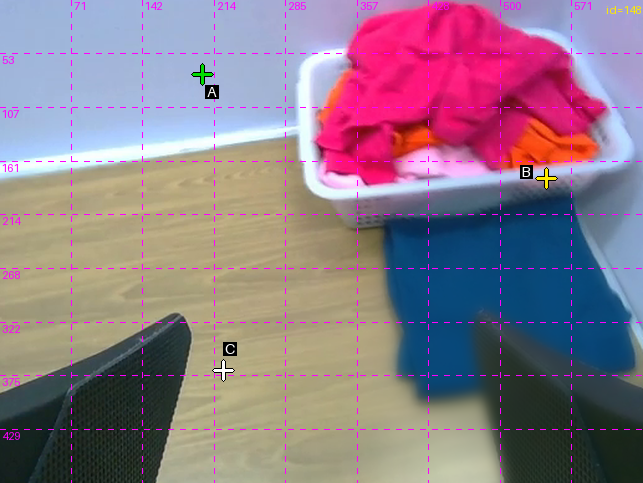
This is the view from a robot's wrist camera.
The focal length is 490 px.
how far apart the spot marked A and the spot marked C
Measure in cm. 39.8
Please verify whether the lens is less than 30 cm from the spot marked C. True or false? false
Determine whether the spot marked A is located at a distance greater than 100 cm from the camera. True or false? false
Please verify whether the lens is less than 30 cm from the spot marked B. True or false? false
